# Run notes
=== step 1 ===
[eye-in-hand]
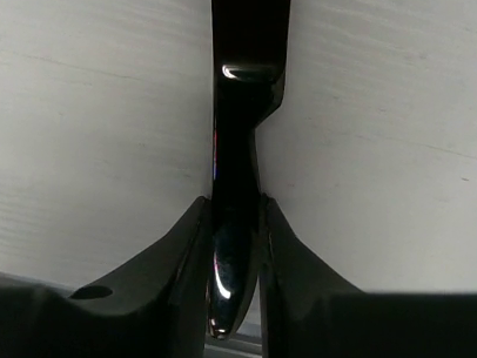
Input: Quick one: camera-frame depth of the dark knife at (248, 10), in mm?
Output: 110 mm.
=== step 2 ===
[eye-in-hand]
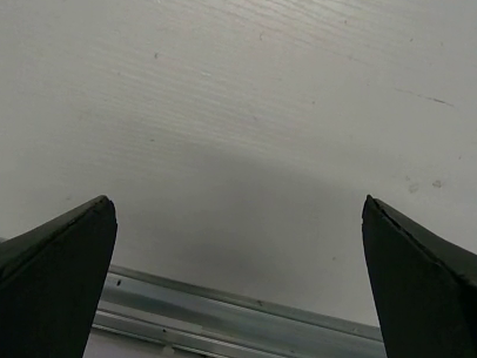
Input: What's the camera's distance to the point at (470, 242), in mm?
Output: 297 mm.
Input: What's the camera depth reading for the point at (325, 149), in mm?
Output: 280 mm.
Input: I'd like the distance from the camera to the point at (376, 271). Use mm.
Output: 133 mm.
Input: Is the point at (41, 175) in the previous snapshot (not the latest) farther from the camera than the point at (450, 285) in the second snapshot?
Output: Yep.
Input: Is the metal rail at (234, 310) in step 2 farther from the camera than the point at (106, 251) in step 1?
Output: Yep.
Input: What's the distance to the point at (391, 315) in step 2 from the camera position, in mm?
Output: 118 mm.
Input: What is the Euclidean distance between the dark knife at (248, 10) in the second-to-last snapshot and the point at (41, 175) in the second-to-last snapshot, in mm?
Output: 87 mm.
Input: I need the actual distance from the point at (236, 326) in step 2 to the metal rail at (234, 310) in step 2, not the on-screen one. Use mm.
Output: 12 mm.
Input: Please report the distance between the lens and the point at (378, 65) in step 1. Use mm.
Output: 119 mm.
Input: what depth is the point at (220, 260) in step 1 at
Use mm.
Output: 149 mm.
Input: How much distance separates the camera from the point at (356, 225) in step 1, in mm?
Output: 151 mm.
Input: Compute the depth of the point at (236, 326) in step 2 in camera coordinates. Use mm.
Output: 312 mm.
